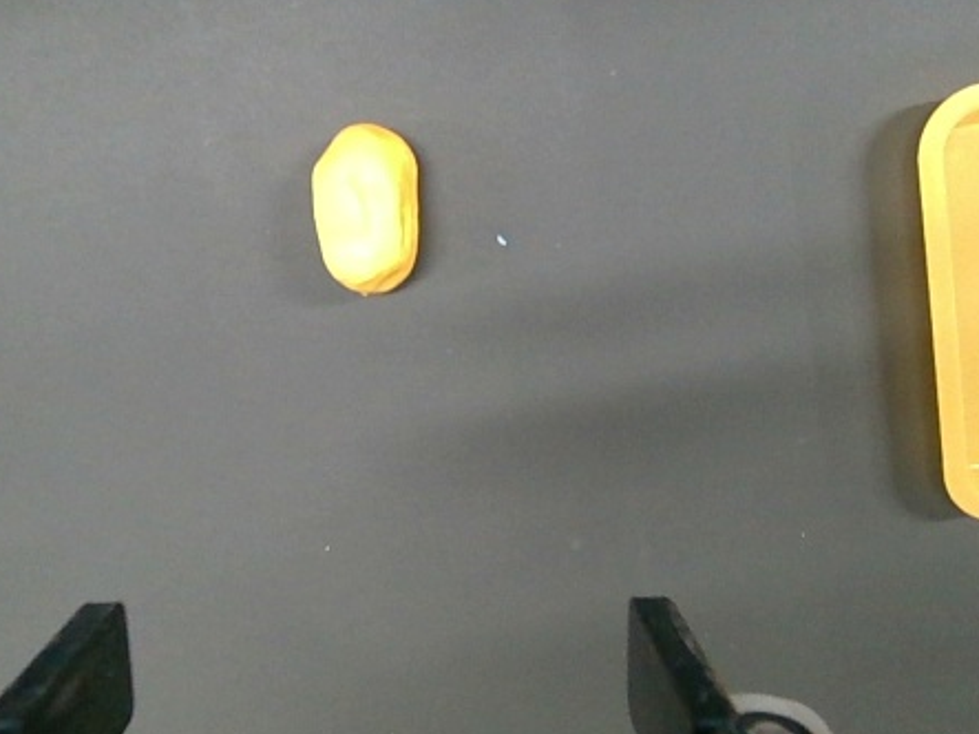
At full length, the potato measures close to 9 centimetres.
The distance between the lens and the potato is 45 centimetres.
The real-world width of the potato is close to 6 centimetres.
